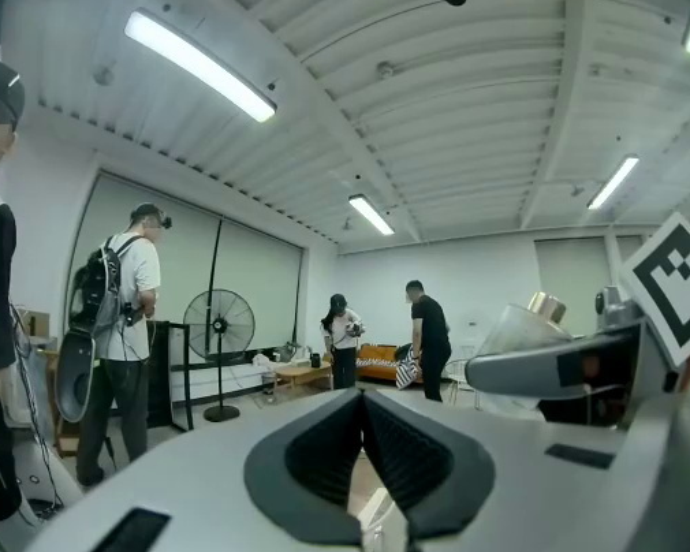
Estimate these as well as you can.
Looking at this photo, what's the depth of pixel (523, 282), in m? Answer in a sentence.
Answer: The depth is 2.79m.
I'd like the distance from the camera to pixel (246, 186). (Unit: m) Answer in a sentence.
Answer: I'd say 2.61m.
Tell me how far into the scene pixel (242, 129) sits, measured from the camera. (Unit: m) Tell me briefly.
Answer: Around 1.67m.
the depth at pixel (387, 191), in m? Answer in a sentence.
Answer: The depth is 2.41m.
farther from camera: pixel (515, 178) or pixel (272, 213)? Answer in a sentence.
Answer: Pixel (272, 213) is the more distant one.
